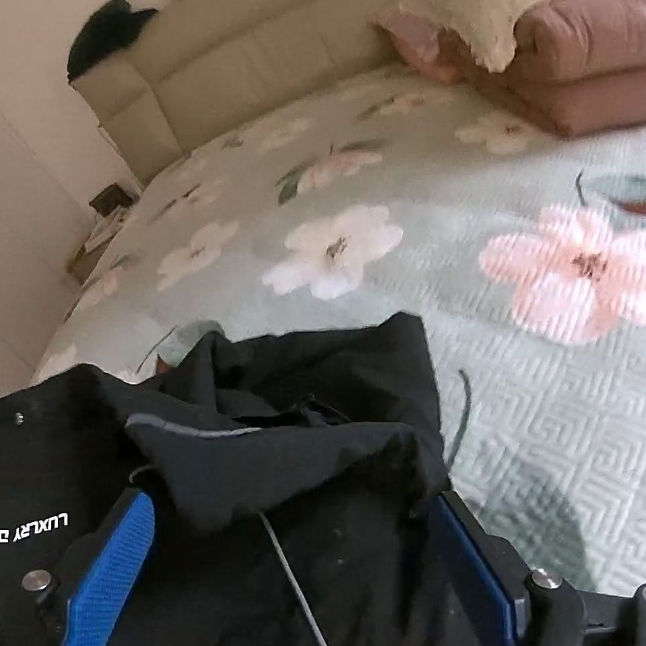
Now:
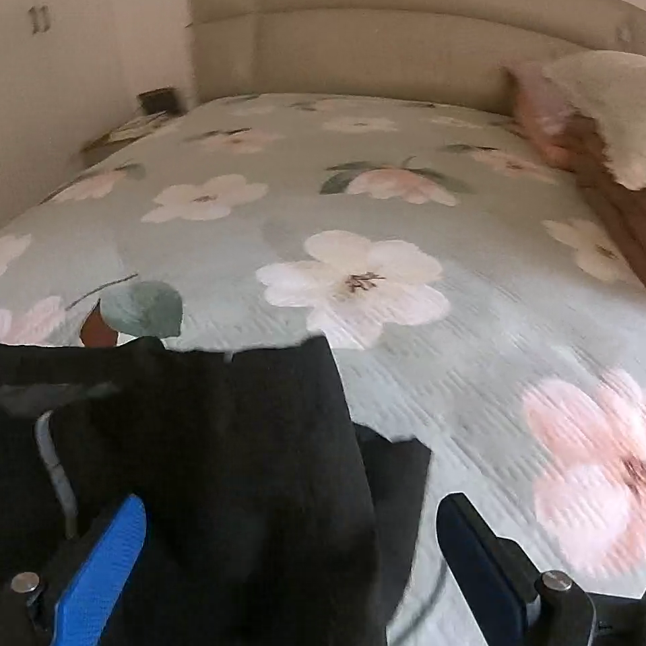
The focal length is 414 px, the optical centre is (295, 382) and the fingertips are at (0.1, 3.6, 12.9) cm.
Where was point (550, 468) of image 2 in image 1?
[516, 291]
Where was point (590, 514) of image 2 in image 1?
[561, 306]
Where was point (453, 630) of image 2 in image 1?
[492, 418]
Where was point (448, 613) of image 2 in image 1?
[483, 408]
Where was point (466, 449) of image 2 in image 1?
[450, 310]
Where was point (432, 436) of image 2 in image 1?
[423, 313]
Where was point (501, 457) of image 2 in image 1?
[476, 301]
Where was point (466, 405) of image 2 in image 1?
[439, 284]
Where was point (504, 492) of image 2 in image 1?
[488, 322]
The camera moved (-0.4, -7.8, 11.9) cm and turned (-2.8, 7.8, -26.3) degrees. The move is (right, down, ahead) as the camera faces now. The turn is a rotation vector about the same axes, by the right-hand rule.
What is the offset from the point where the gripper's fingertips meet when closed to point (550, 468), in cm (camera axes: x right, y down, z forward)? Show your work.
Match in image 1: (516, 291)
Lens distortion: too large to triangulate
Depth by eye ≈ 27.3 cm
Right of the camera ≈ 19.9 cm
Down from the camera ≈ 6.7 cm
From the fingertips = (right, down, depth) - fingertips = (19.9, 6.7, 27.3) - (0.1, 3.6, 12.9) = (19.8, 3.1, 14.4) cm
Between the fingers? no
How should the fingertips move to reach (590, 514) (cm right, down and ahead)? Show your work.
Match in image 1: (561, 306)
Lens distortion: too large to triangulate
Depth by eye ≈ 24.2 cm
Right of the camera ≈ 22.4 cm
Down from the camera ≈ 10.0 cm
From the fingertips = (right, down, depth) - fingertips = (22.4, 10.0, 24.2) - (0.1, 3.6, 12.9) = (22.3, 6.4, 11.3) cm
Between the fingers? no
